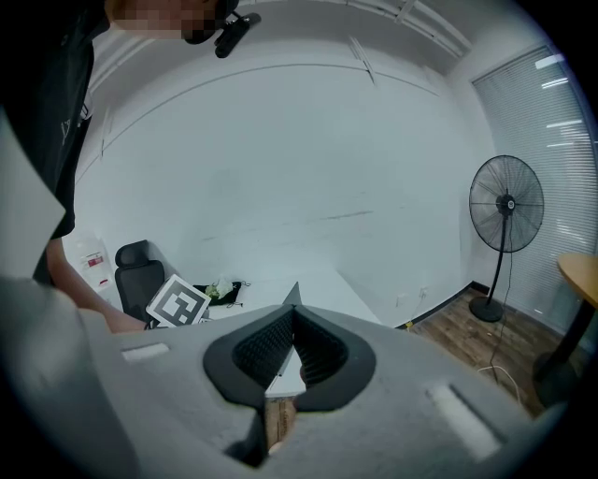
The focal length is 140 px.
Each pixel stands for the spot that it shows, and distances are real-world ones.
How far are the spot at pixel (408, 296) and the spot at pixel (393, 137) from each other? Answer: approx 1167 mm
The spot at pixel (291, 365) — depth? Answer: Depth: 292 mm.
Looking at this photo, would you say the spot at pixel (199, 263) is nearer to the camera than the spot at pixel (408, 296)? Answer: Yes.
Checking: how far is the spot at pixel (390, 126) from the spot at pixel (291, 365)? Answer: Roughly 1314 mm.
How far does the spot at pixel (273, 217) sit from the spot at pixel (199, 263)? Answer: About 543 mm apart.
How far does the camera sit from the spot at pixel (393, 137)? Answer: Maybe 706 mm.
what is distance of the spot at pixel (273, 217) to the camera Answer: Looks like 752 mm.
